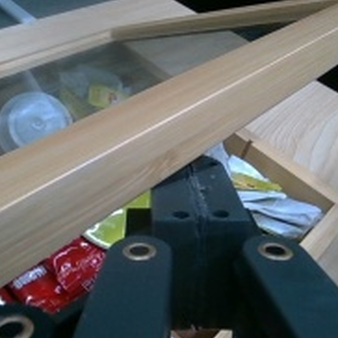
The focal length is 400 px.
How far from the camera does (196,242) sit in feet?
0.260

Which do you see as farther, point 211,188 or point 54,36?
point 54,36

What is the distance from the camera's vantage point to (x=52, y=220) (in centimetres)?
7.3

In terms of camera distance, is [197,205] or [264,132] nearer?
[197,205]

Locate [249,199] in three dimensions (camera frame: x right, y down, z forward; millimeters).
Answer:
(47, 18, 239)

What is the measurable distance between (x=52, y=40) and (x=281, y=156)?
0.313 meters

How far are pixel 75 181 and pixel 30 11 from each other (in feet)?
6.374

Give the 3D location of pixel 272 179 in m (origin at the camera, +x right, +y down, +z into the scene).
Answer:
(0.069, 0.007, 0.276)

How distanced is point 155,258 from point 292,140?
1.228ft

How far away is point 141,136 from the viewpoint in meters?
0.083

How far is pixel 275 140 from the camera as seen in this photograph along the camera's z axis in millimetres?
413

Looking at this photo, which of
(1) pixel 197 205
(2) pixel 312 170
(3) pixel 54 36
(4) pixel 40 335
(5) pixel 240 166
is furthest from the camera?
(3) pixel 54 36

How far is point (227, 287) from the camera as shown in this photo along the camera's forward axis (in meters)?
0.082

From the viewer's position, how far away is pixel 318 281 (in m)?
0.065

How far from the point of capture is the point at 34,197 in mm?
69

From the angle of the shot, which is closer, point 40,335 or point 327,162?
point 40,335

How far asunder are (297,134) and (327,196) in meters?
0.178

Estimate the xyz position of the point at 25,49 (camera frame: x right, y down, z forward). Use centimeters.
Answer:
(-16.1, -13.4, 43.8)

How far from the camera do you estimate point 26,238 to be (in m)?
0.070

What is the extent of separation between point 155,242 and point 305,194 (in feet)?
0.695

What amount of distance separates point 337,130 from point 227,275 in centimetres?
40.7

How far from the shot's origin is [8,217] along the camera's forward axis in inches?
2.62

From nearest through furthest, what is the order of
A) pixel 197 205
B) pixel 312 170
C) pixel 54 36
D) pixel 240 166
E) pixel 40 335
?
pixel 40 335 → pixel 197 205 → pixel 240 166 → pixel 312 170 → pixel 54 36
